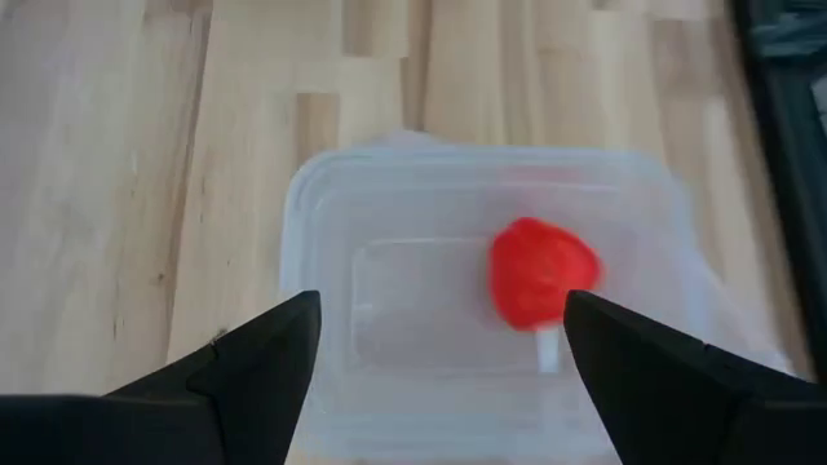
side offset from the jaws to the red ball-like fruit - right 5.6 centimetres
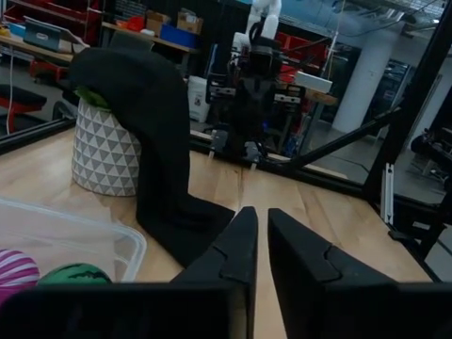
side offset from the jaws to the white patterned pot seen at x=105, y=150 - left 19.7 centimetres
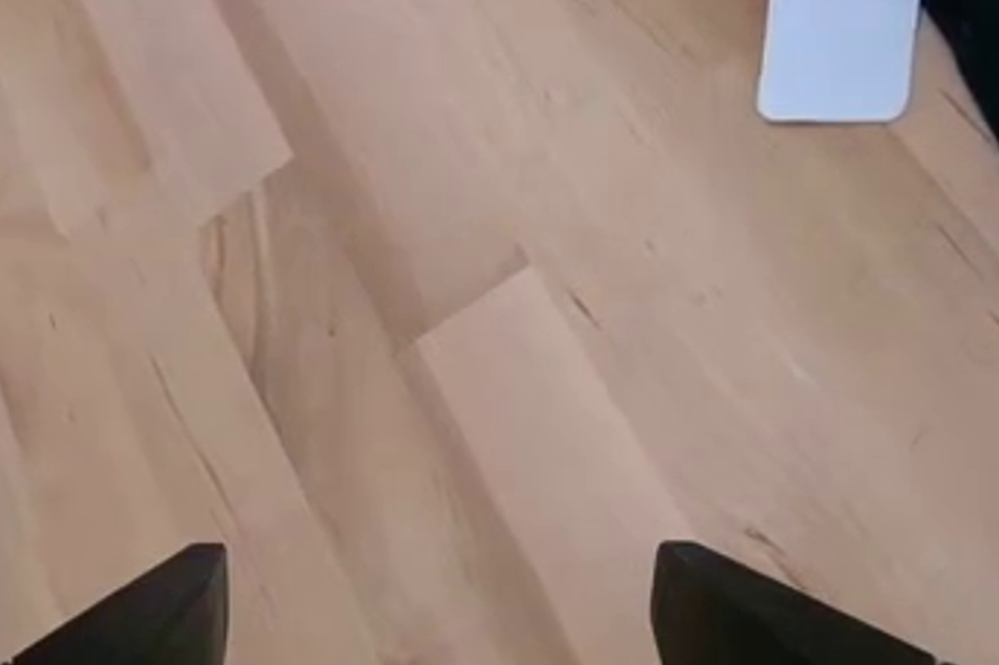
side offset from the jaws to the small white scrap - right 11.2 centimetres
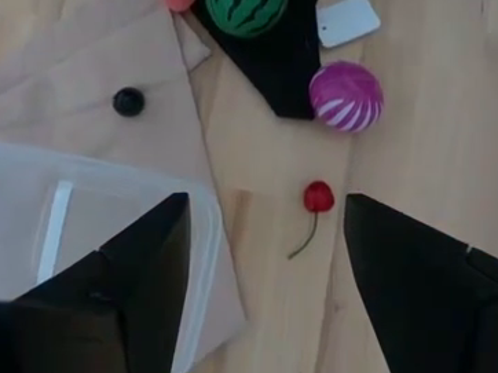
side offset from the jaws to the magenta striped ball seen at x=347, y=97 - right 7.0 centimetres
